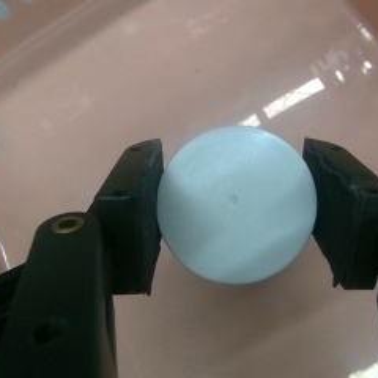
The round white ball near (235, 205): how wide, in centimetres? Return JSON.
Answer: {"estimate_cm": 3.9}
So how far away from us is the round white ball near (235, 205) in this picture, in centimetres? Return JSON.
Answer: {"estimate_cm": 8.1}
